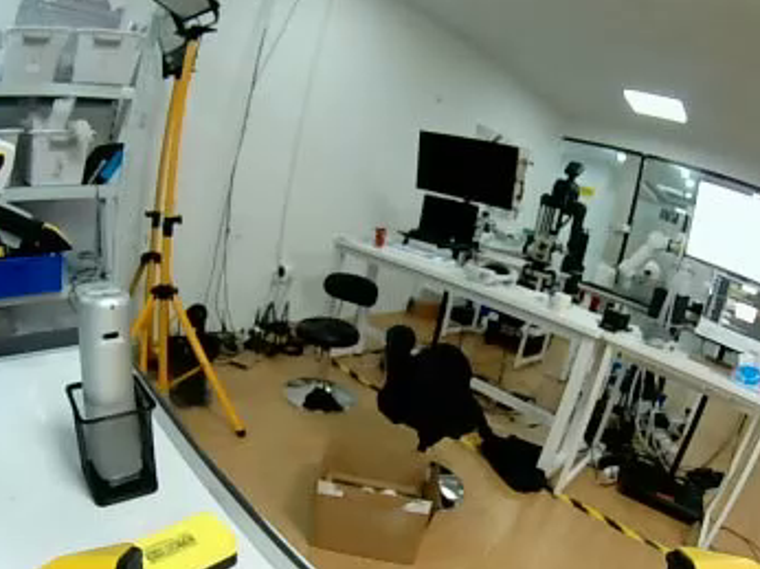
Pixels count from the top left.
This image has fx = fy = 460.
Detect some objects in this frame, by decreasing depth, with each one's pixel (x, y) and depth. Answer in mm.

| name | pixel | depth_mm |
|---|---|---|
| black monitor | [484, 172] | 2307 |
| black stool | [323, 335] | 2122 |
| white desk | [574, 324] | 1744 |
| yellow tripod | [163, 302] | 1717 |
| cardboard box | [374, 495] | 1285 |
| white storage bin | [104, 56] | 1234 |
| black mesh pen holder | [115, 451] | 356 |

